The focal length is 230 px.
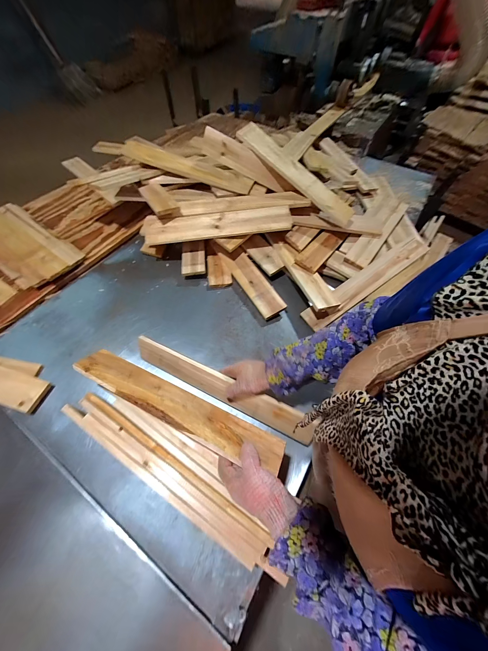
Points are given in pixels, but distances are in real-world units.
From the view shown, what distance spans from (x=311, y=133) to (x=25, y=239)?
1.208m

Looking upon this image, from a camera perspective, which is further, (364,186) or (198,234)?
(364,186)

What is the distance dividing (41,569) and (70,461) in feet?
0.585

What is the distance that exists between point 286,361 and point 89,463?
49.9 cm

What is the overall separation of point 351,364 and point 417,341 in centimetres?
9.8

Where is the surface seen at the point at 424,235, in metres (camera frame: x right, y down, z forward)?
(0.869, -0.434, 1.120)

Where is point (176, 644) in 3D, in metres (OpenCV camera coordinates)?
(-0.117, 0.555, 0.405)

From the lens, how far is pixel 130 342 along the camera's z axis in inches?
27.33

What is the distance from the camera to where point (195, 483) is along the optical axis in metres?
0.456

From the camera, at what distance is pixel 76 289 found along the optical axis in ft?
2.539

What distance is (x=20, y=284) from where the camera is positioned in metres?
0.729

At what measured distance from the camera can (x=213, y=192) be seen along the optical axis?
2.803 feet

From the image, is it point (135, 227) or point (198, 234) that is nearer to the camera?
point (198, 234)

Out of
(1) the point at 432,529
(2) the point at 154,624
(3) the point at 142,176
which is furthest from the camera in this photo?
(3) the point at 142,176

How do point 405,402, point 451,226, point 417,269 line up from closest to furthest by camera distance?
1. point 405,402
2. point 417,269
3. point 451,226

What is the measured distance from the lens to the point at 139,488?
0.509 metres

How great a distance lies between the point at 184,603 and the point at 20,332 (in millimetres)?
769

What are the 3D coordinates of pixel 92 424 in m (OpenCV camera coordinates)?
(-0.326, 0.214, 0.500)

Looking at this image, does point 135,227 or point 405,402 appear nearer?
point 405,402

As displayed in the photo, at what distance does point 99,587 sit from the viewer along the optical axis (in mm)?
433

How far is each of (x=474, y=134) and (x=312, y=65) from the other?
1104mm

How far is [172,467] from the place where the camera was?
46.8cm

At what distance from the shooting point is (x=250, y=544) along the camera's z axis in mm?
411
